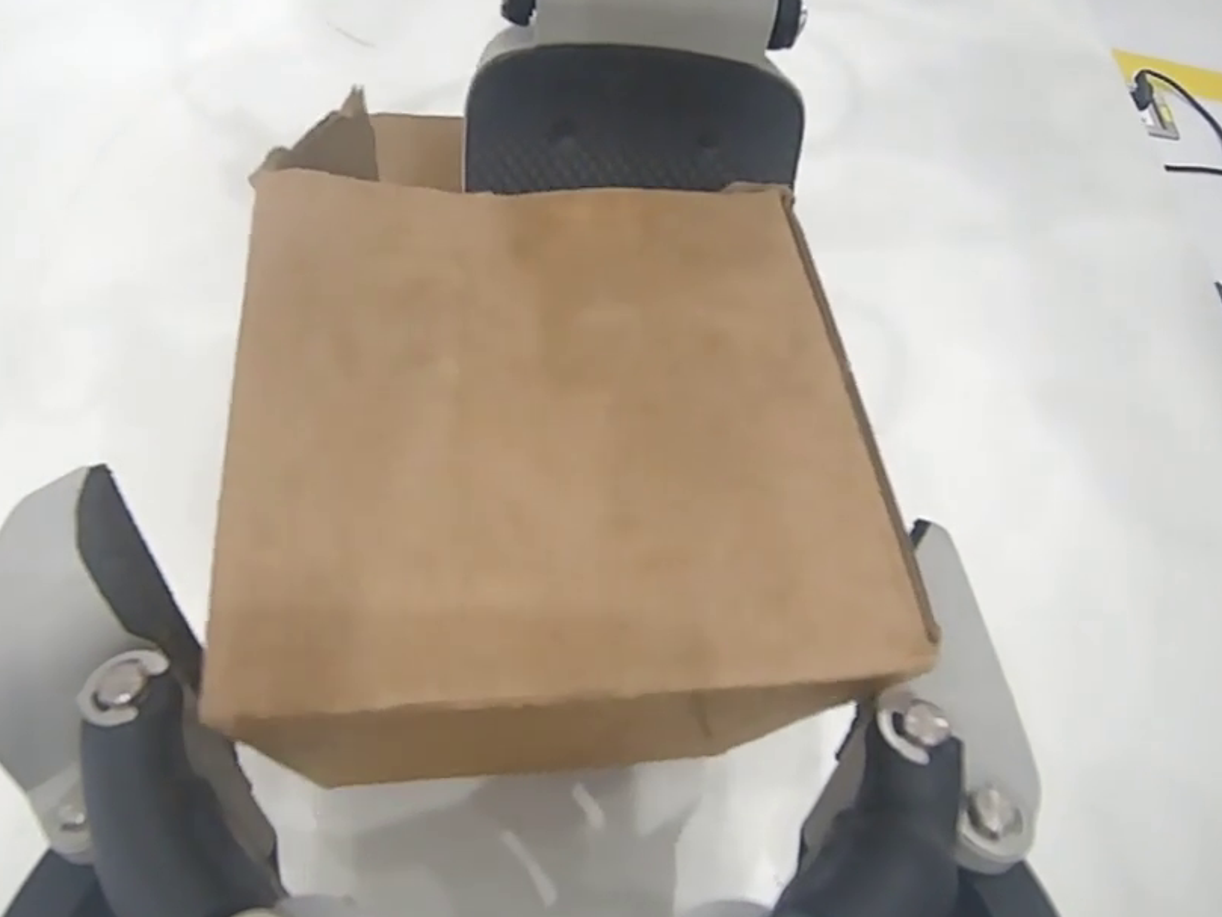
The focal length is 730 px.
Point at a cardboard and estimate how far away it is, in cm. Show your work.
Pixel: (553, 484)
Edge pixels: (229, 427), (892, 498)
Apparent size = √((892 − 229)² + (498 − 427)²) = 667 px
Physical size ≈ 8.5 cm
Distance = focal length × physical size / apparent size = 730 × 8.5 / 667 = 9.3 cm
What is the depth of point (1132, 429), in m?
0.203
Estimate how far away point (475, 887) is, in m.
0.138
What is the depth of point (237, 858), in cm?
6.8
